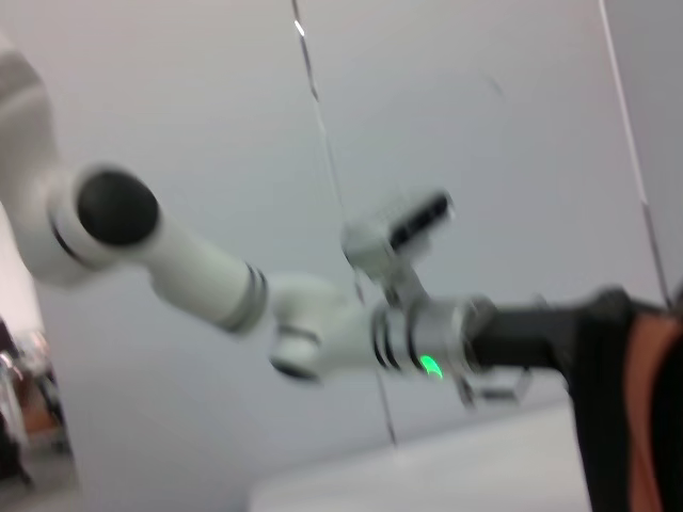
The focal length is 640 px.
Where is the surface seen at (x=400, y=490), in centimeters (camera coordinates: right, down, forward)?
(5.5, 24.9, 69.5)

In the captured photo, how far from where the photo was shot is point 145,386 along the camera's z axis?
83.5cm

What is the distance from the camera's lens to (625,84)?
902mm

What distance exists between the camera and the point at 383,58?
861 millimetres

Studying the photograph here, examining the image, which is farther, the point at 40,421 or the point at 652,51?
the point at 40,421

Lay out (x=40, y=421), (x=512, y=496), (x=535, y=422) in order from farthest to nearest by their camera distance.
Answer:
(x=40, y=421) > (x=535, y=422) > (x=512, y=496)

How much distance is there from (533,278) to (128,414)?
22.26 inches

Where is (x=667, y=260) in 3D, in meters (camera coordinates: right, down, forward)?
(0.445, 0.005, 0.912)

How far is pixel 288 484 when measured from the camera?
2.603ft

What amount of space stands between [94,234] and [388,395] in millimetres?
526

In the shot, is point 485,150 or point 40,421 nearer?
point 485,150

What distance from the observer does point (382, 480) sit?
73.6 cm

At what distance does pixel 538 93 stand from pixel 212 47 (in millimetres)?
438

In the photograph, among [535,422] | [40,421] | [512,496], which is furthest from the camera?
[40,421]

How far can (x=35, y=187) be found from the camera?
0.46m

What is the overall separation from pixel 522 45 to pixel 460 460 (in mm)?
548

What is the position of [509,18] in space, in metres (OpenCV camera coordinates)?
(0.216, -0.322, 0.878)

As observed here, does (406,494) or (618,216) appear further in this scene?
(618,216)

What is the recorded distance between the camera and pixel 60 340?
0.82 metres

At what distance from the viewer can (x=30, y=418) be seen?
4.58 meters

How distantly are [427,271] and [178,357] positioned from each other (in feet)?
1.14

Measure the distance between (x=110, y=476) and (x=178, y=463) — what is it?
8.6 centimetres

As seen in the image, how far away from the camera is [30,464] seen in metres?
4.11
